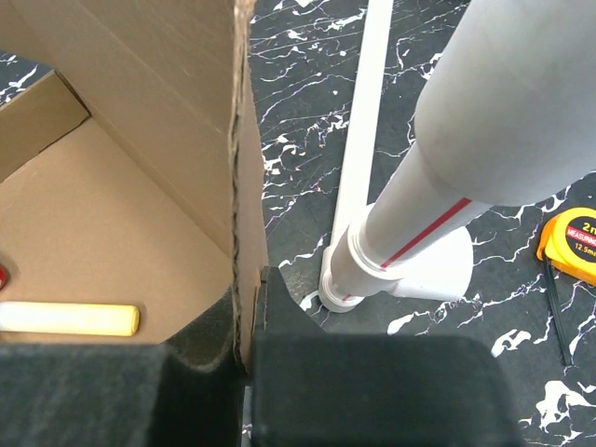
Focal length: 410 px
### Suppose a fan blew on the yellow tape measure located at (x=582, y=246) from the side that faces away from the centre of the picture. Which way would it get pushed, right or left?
left

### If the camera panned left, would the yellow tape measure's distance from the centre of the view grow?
yes

